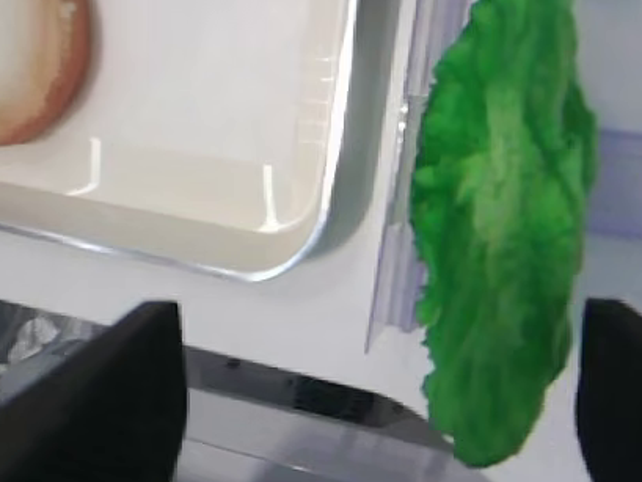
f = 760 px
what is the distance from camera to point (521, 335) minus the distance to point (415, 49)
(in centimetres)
Roughly -10.4cm.
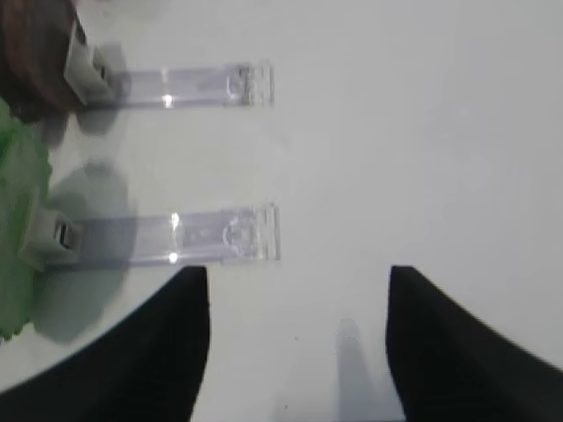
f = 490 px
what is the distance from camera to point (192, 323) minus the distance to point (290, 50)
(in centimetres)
Roughly -28.1cm.
